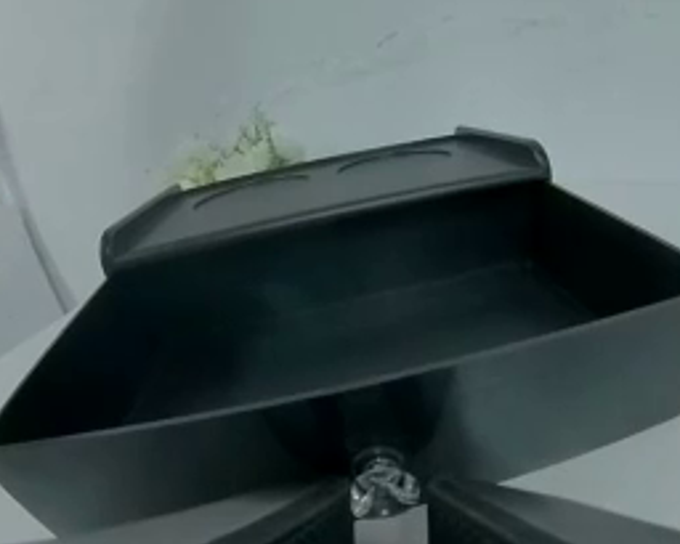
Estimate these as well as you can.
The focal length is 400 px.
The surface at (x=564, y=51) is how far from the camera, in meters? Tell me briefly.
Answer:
In camera coordinates, the surface at (x=564, y=51) has a depth of 0.326 m.
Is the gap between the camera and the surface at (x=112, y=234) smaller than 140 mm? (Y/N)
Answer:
N
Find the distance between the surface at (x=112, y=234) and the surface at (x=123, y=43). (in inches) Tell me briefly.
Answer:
The straight-line distance between the surface at (x=112, y=234) and the surface at (x=123, y=43) is 22.6 in.
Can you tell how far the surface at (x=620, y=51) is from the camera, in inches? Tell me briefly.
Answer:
In this image, the depth of the surface at (x=620, y=51) is roughly 11.8 in.
